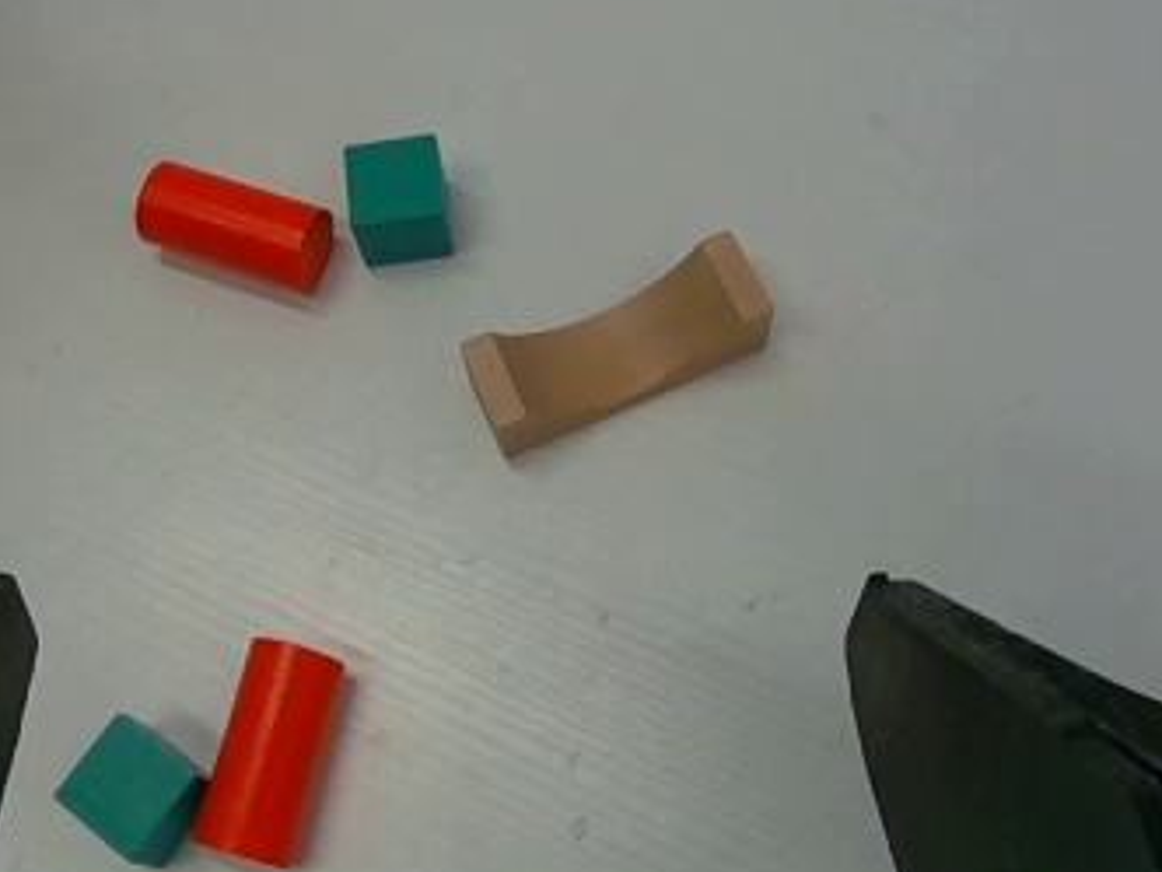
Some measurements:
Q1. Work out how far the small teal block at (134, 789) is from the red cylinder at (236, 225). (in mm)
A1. ~145 mm

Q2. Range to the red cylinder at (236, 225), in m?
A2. ~0.364 m

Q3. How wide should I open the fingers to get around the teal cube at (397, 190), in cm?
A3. ~2.5 cm

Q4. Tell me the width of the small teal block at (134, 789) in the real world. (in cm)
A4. ~3.0 cm

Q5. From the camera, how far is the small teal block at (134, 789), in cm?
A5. ~31.6 cm

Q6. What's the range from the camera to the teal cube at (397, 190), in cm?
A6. ~36.1 cm

